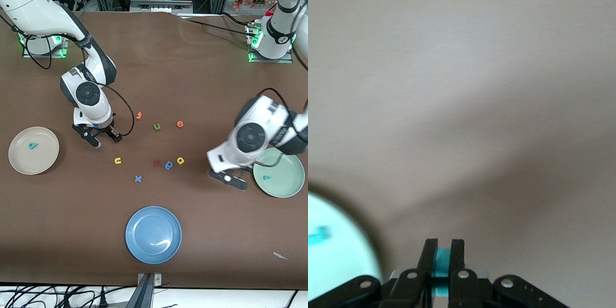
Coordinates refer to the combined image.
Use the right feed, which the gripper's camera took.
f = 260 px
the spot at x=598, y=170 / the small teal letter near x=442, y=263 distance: 182 mm.
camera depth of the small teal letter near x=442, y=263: 139 mm.
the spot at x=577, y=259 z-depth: 270 mm.
